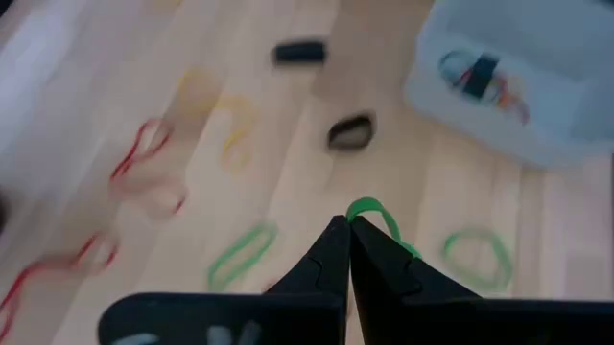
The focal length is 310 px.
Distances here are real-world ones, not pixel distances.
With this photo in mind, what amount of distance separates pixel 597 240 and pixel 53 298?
50.7 centimetres

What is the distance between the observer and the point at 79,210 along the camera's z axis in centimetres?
29.8

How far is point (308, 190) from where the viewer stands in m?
0.307

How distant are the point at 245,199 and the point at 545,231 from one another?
29.3cm

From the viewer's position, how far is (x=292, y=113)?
0.333 metres

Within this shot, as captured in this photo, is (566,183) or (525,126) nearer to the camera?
(525,126)

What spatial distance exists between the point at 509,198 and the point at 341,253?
0.301m

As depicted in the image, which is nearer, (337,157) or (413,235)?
(413,235)

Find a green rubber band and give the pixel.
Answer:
[375,215]

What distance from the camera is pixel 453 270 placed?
0.285 meters

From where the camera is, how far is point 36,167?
1.019 feet

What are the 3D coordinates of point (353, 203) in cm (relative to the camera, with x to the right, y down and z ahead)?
(4.2, 2.7, 29.8)

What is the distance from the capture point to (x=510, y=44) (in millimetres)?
350

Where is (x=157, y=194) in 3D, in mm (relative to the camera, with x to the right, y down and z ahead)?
(-149, 18, 304)

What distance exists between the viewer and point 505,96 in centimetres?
34.0

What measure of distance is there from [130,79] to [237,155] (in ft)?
0.511

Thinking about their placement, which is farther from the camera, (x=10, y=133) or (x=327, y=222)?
(x=10, y=133)

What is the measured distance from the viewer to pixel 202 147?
320 mm
